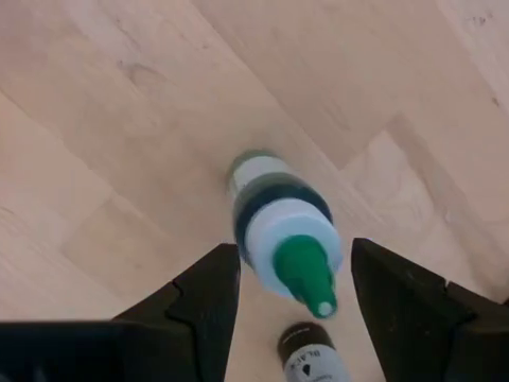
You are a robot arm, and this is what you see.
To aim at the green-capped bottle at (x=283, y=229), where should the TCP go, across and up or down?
5 mm to the left, 11 mm up
